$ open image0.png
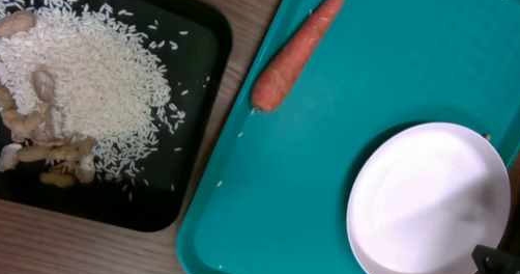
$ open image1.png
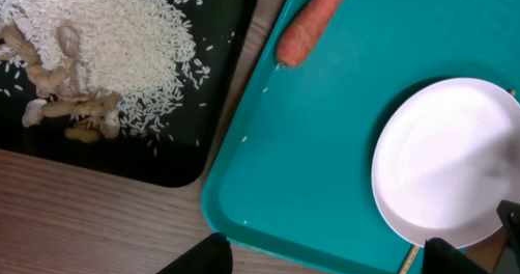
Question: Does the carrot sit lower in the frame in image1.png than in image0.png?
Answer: no

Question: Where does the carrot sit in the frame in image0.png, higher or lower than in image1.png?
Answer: lower

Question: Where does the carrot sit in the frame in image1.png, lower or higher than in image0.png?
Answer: higher

